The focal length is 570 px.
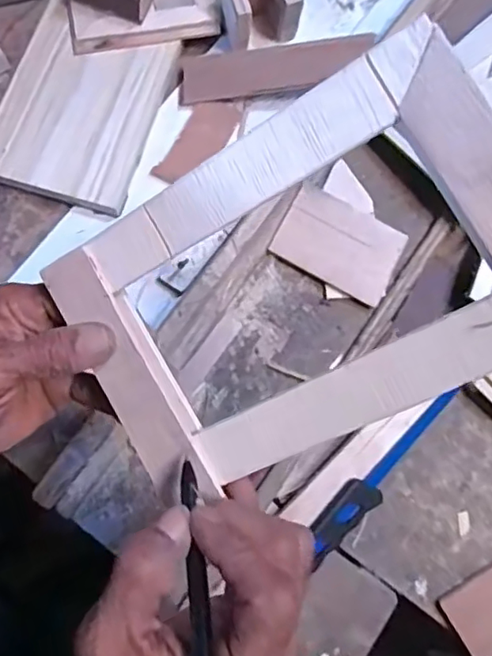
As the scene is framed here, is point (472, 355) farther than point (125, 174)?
No

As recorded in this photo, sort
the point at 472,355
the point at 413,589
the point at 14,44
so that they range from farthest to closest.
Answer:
the point at 14,44
the point at 413,589
the point at 472,355

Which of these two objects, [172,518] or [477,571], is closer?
[172,518]

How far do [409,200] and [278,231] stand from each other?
13.3 centimetres

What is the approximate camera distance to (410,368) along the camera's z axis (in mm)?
242

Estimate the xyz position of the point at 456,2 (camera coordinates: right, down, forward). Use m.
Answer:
(0.214, -0.336, 0.571)

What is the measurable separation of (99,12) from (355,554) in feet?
1.808

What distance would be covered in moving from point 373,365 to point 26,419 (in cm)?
18.6

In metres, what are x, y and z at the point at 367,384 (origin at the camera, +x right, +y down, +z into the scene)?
(0.050, 0.022, 0.248)

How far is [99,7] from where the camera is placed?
53.1 cm

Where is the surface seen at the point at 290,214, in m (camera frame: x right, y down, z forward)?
(0.040, -0.107, 0.522)

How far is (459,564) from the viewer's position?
0.506 m

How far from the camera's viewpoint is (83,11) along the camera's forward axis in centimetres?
53.2

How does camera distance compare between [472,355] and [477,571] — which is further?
[477,571]

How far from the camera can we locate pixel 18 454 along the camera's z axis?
0.506m

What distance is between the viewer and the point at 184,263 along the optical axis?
0.516m

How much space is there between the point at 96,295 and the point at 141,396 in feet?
0.171

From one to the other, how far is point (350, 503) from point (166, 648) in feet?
0.957

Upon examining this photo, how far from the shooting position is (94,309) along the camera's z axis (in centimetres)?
26.9

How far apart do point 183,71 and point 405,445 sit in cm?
42.1

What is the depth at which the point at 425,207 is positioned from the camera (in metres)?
0.542

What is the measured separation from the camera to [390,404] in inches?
9.74

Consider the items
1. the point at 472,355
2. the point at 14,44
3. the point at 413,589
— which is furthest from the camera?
the point at 14,44
